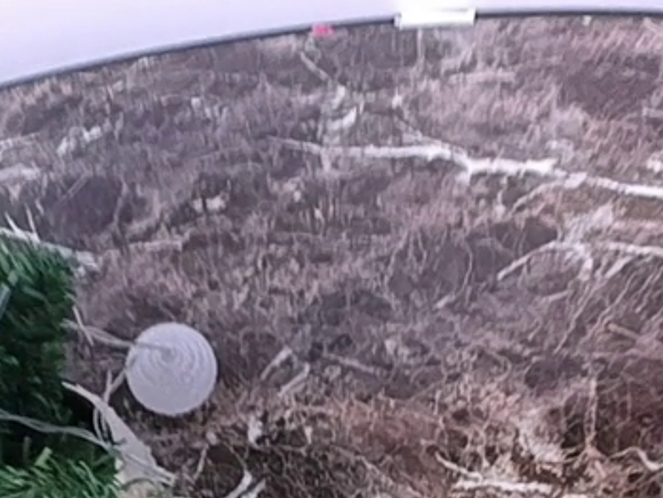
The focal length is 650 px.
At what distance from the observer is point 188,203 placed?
1.451 feet

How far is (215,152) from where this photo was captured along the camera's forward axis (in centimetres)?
46.2

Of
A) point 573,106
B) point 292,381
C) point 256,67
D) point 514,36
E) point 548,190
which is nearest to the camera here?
point 292,381

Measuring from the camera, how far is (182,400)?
338mm

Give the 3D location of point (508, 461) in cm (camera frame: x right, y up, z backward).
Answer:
(9.0, -10.1, -30.2)

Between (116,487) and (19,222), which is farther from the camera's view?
(19,222)

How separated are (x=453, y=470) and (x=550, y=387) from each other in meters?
0.066

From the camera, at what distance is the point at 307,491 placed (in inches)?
12.46

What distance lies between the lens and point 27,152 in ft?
1.729

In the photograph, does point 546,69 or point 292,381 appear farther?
point 546,69

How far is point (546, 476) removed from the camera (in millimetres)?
294

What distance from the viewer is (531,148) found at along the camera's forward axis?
0.400 meters

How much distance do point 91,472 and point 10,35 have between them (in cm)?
54.4

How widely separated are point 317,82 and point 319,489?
29.4 cm

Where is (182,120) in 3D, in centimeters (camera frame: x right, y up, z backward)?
(-11.3, 10.2, -49.1)

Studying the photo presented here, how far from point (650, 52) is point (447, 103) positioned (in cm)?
16.0

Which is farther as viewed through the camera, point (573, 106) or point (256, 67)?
point (256, 67)

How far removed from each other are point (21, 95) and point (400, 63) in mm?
372

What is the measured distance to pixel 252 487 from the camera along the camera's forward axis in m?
0.323

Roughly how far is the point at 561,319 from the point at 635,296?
45 millimetres

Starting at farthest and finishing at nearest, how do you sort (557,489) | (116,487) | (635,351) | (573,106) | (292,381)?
(573,106), (292,381), (635,351), (557,489), (116,487)

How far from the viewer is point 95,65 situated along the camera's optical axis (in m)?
0.570

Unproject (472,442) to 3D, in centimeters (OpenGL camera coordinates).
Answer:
(7.3, -9.4, -31.2)
